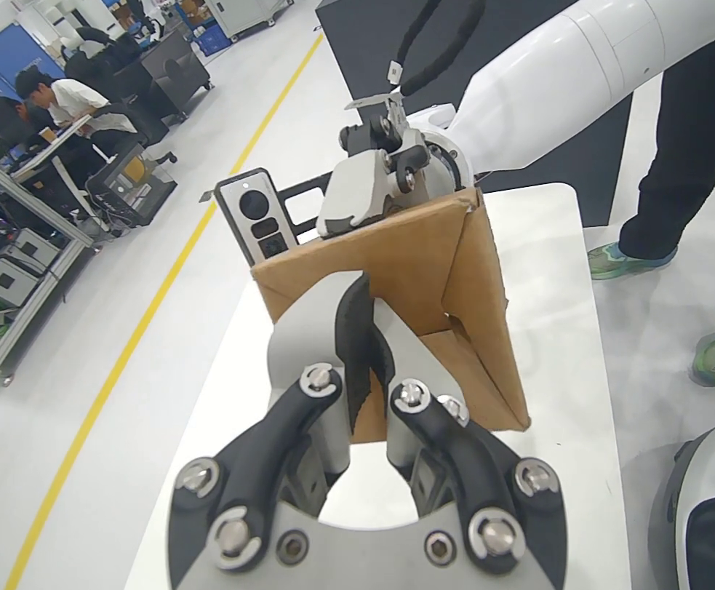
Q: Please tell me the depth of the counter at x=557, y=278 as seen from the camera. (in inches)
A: Roughly 17.7 in.
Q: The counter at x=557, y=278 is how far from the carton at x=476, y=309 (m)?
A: I get 0.405 m.
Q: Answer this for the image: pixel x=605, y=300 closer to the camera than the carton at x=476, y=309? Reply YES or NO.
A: NO
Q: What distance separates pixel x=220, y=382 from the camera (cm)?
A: It's about 58.9 cm away.
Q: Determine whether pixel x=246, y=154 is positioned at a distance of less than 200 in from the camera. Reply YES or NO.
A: YES
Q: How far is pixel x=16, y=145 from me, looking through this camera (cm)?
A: 230.2 cm, roughly.
